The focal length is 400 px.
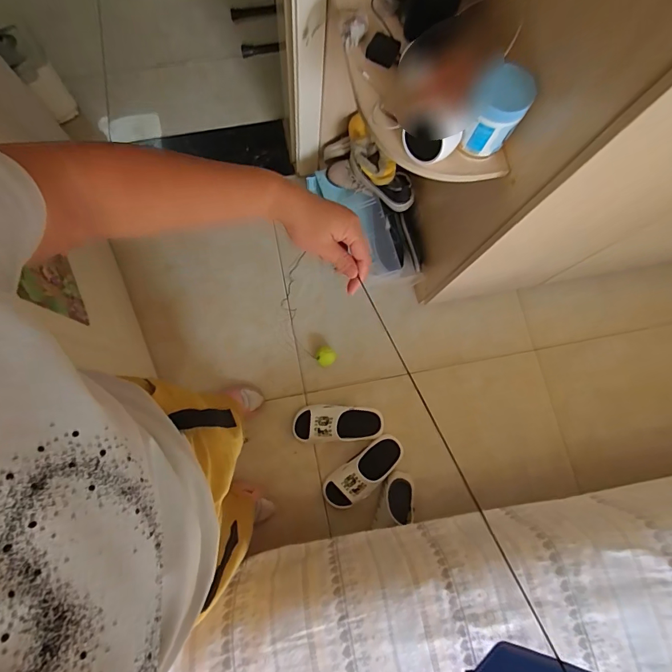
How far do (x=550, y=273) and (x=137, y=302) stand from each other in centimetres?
139.5

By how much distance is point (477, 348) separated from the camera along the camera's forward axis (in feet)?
4.55

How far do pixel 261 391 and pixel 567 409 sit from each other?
106.1 cm

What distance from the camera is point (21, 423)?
202 millimetres

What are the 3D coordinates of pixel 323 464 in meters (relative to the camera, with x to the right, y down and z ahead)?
(-0.046, 0.401, 1.276)

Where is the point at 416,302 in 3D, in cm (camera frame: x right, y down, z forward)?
(26.7, -11.7, 136.9)

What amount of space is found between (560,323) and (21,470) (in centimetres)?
157.5

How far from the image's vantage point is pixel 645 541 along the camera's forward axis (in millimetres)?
890

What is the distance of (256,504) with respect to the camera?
115.0cm

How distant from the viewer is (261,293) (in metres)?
1.30

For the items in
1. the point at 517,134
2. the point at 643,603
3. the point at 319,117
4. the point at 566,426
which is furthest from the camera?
the point at 566,426

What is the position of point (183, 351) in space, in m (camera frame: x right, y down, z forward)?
(-0.537, 0.051, 1.366)

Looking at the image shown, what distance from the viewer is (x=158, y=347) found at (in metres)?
1.37

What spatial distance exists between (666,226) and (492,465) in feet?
3.11

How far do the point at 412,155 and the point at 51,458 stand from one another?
0.74 meters

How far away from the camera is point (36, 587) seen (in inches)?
7.58

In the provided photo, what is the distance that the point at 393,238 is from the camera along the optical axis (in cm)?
128.6

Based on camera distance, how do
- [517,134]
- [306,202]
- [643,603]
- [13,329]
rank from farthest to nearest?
[643,603], [517,134], [306,202], [13,329]

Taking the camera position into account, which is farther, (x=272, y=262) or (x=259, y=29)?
(x=259, y=29)

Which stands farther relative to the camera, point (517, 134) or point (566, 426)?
point (566, 426)

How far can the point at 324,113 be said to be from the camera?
1.19 metres

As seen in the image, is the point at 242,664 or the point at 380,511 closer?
the point at 242,664

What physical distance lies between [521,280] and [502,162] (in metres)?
0.69
